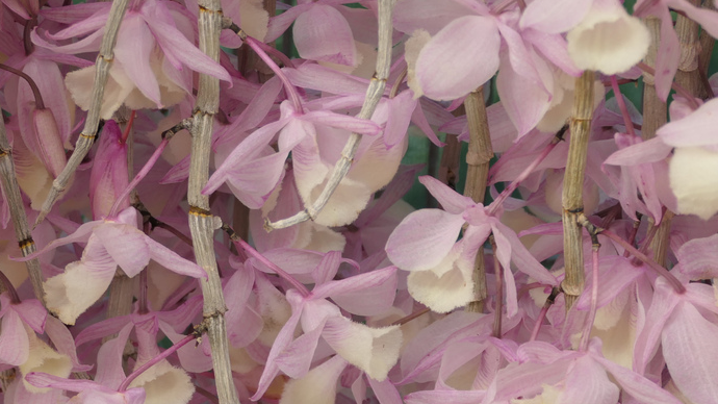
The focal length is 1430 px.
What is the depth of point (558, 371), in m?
0.428
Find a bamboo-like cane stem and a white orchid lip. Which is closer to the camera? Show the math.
Bamboo-like cane stem: at (116, 307), depth ≈ 49.7 cm
White orchid lip: at (609, 41), depth ≈ 40.6 cm
Comparison: 40.6 < 49.7
Answer: white orchid lip
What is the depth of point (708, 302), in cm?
42.7
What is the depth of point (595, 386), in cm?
41.8
